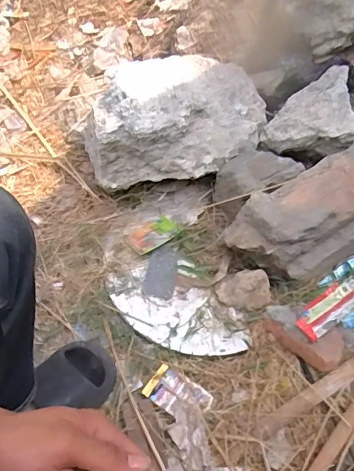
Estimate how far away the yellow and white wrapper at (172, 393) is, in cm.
80.1
